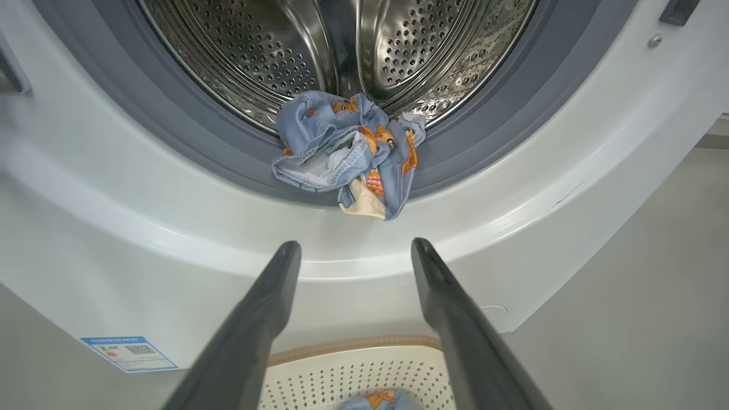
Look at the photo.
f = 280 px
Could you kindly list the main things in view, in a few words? Washing machine, blue patterned cloth, perforated basket, sticker, gripper jaws
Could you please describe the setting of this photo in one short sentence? A gripper is in front of an open front-loading washing machine that stands on a grey floor.
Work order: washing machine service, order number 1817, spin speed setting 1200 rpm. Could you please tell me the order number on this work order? The order number is 1817.
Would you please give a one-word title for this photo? Laundry
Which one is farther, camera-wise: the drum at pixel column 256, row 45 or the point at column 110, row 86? drum at pixel column 256, row 45
